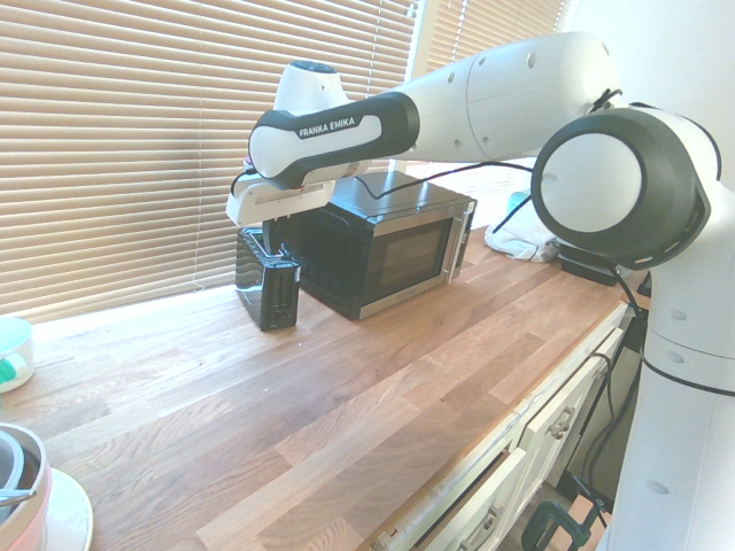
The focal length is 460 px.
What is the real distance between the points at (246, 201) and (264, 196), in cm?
3.6
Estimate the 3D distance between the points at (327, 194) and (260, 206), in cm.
14.6
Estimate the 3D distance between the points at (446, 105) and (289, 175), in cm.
21.1
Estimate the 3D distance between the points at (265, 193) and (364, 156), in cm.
27.9
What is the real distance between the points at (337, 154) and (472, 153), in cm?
14.6
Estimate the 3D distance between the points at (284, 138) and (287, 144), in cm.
0.8
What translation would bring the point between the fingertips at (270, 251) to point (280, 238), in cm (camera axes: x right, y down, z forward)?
2.4, -2.4, -2.6
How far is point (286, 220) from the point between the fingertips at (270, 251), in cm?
8.0
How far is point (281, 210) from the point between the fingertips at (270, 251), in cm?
11.3
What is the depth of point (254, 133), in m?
0.570
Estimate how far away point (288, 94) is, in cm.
63.7
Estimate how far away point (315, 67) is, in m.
0.626
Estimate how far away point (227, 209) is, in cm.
72.3
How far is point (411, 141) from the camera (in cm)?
46.3
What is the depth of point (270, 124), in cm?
55.3
